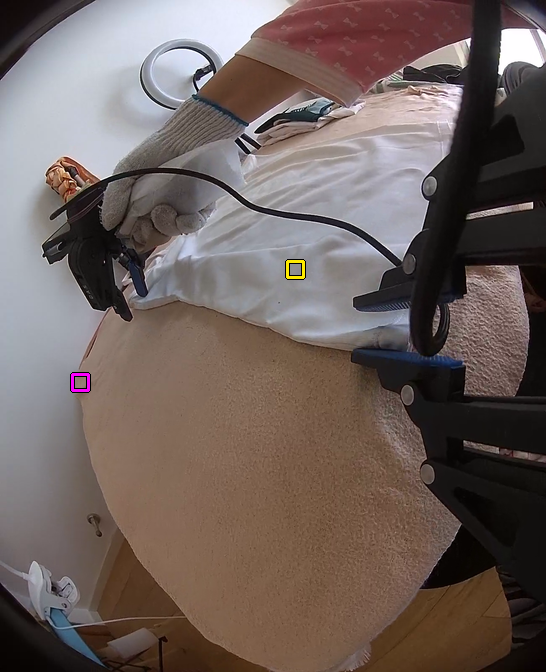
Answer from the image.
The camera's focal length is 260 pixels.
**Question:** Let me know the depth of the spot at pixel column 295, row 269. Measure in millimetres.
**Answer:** It's 184 mm away.

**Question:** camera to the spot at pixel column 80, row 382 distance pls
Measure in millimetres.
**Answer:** It's 327 mm away.

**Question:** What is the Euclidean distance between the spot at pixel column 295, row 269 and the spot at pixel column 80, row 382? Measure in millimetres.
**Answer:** Roughly 412 mm in a straight line.

